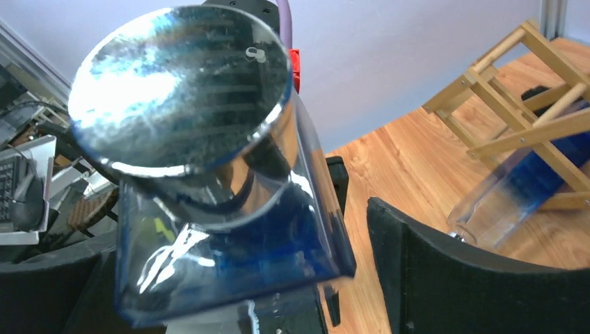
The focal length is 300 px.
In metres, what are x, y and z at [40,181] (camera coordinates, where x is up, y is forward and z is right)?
(-0.029, 0.526, -0.448)

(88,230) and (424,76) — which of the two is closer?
(424,76)

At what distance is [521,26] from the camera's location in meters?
0.404

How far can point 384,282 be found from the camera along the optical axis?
0.121 meters

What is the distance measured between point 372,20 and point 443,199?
0.405 m

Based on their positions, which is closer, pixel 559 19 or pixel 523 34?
pixel 523 34

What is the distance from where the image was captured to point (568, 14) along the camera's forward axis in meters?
0.669

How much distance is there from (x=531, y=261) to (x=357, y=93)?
19.29 inches

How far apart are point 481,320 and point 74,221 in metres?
1.906

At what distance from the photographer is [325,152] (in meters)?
0.837

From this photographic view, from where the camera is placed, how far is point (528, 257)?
0.428m

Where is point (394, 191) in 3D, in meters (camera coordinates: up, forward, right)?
(-0.054, 0.611, 0.210)

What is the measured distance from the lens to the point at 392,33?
0.671 meters

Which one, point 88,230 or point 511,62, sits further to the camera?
point 88,230

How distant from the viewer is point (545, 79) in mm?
618

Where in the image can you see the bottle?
(229,264)

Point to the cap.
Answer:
[181, 90]

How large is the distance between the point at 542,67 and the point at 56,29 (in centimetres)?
99.1

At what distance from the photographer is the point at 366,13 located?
63.7 centimetres
